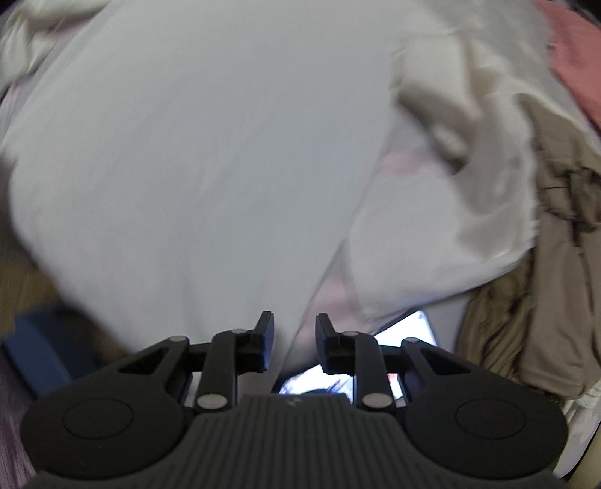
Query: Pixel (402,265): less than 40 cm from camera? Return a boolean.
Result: true
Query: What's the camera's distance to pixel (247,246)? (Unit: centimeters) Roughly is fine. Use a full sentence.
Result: The distance between the lens and pixel (247,246) is 23 cm.
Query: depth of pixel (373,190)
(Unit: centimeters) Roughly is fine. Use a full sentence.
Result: The scene depth at pixel (373,190) is 25 cm.
